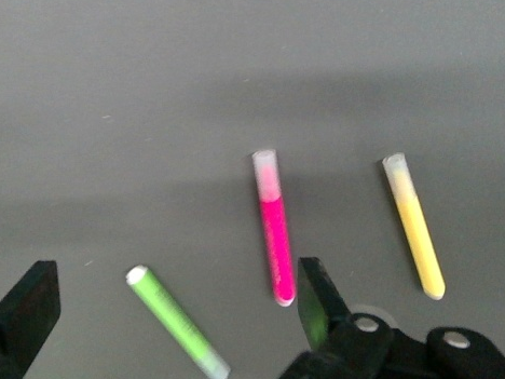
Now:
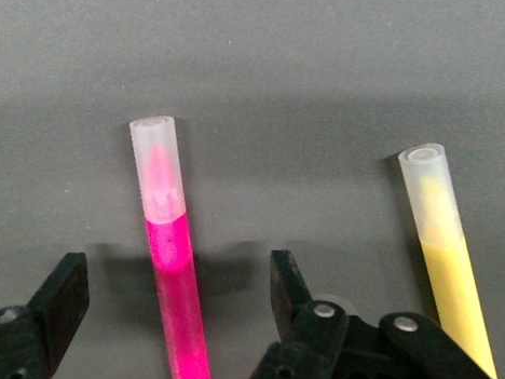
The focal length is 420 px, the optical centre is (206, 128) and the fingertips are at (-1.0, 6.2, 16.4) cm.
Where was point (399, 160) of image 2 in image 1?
[383, 165]
